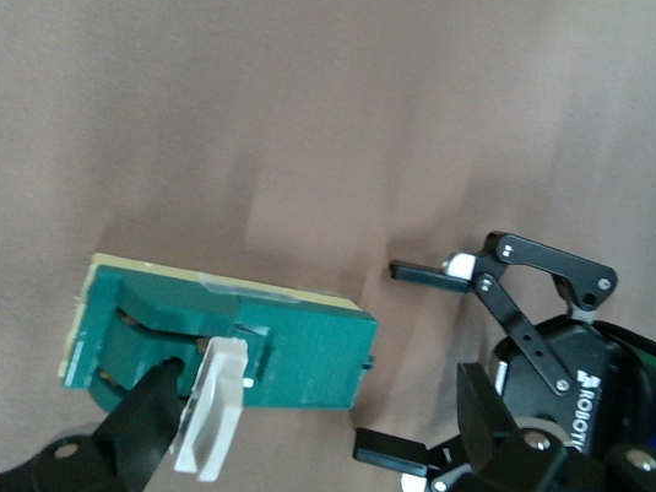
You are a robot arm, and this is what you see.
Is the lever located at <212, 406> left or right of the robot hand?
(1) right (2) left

2

